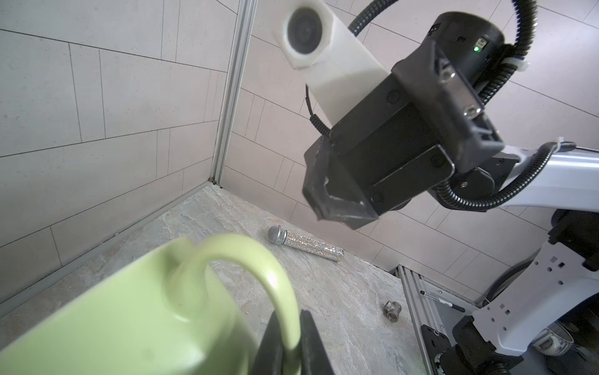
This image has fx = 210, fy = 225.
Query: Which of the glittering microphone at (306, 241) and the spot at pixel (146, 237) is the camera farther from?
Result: the glittering microphone at (306, 241)
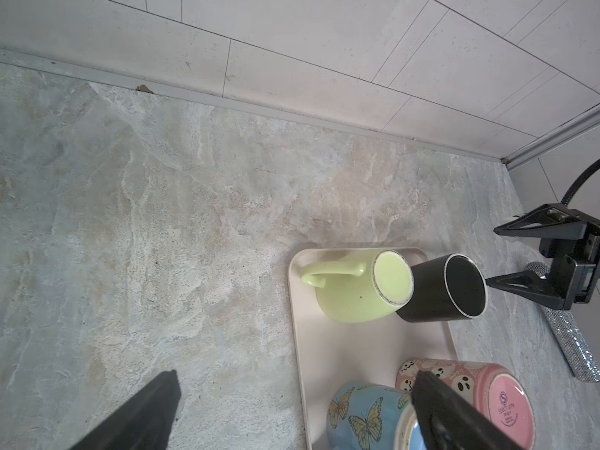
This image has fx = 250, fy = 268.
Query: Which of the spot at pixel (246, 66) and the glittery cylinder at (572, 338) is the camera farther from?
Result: the glittery cylinder at (572, 338)
